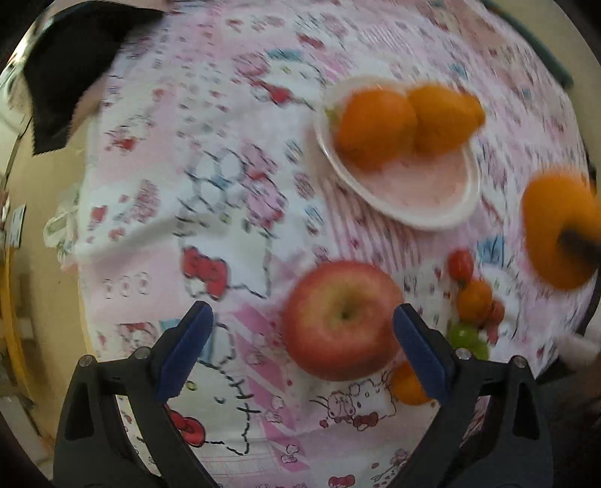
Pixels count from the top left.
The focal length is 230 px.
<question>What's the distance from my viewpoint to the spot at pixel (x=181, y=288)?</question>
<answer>16.3 cm from the camera.</answer>
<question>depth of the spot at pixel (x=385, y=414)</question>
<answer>Looks like 15.2 cm.</answer>
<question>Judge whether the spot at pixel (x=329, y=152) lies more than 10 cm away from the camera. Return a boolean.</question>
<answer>True</answer>
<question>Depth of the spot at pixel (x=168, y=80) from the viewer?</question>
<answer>Estimated at 20.3 cm.</answer>
